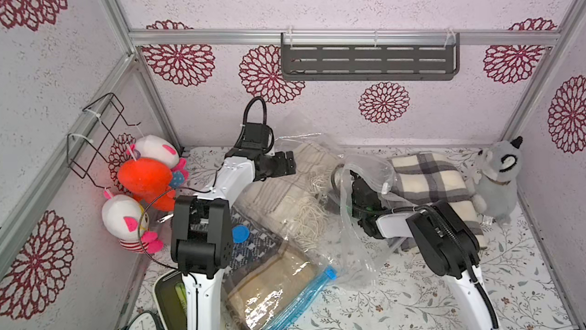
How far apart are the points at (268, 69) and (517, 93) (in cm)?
80.3
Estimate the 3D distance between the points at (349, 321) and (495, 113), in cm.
83.8
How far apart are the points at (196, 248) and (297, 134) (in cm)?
70.5
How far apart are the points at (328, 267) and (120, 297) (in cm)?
57.5
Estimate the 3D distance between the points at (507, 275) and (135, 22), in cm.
121.9
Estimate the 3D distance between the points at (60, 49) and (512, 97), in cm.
124.2
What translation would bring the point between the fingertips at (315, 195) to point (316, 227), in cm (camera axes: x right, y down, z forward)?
0.6, 8.9, -7.0
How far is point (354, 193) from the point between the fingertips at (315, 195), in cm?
19.3
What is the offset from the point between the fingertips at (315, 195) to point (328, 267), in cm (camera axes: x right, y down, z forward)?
4.2, 17.9, -16.5
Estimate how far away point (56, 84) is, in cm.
71.7
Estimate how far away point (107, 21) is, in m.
0.88
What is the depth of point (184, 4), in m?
0.89
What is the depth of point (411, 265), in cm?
95.0
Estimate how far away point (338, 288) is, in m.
0.91
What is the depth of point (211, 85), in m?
1.08
